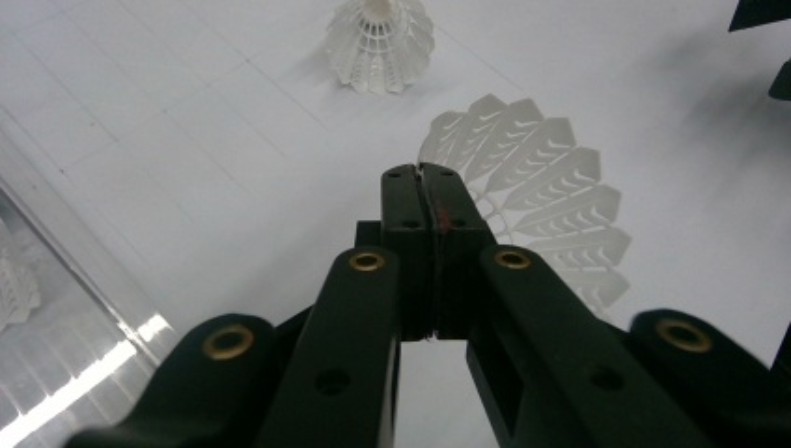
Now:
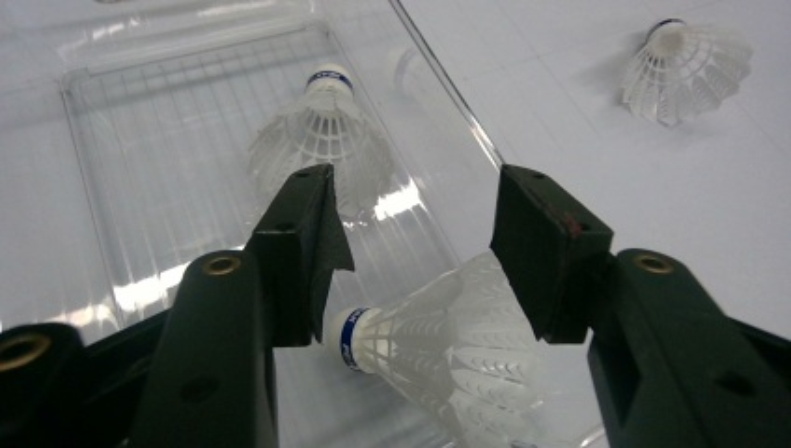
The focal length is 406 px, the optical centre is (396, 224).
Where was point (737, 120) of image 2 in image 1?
[469, 65]
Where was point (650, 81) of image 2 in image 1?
[371, 51]
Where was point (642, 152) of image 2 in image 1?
[374, 130]
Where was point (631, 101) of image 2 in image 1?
[354, 80]
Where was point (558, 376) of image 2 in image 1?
hidden
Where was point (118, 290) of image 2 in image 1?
out of view
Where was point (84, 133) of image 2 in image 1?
out of view
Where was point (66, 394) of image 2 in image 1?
on the gripper
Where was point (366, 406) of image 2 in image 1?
out of view
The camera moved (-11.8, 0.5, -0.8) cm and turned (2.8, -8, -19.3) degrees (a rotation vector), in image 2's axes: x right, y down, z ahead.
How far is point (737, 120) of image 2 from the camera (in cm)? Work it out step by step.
In image 1: (469, 65)
Lens distortion: small
Corrected for the turn = (469, 65) rotated by (-2.8, 8, 19.3) degrees = (574, 124)
Parallax in x = 574 − 737 = -163 px
Pixels from centre = 574 − 396 = 178 px
Depth = (focal length × move right − pixels from centre × move ahead) / parallax = (406 × (-11.8) − 178 × (-0.8)) / (-163) = (-4790.8 − (-142.4)) / (-163) = -4648.4 / (-163) = 28.5 cm
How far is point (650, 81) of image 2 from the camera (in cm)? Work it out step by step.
In image 1: (371, 51)
Lens distortion: small
Corrected for the turn = (371, 51) rotated by (-2.8, 8, 19.3) degrees = (482, 83)
Parallax in x = 482 − 650 = -168 px
Pixels from centre = 482 − 396 = 86 px
Depth = (focal length × move right − pixels from centre × move ahead) / parallax = (406 × (-11.8) − 86 × (-0.8)) / (-168) = (-4790.8 − (-68.8)) / (-168) = -4722 / (-168) = 28.1 cm
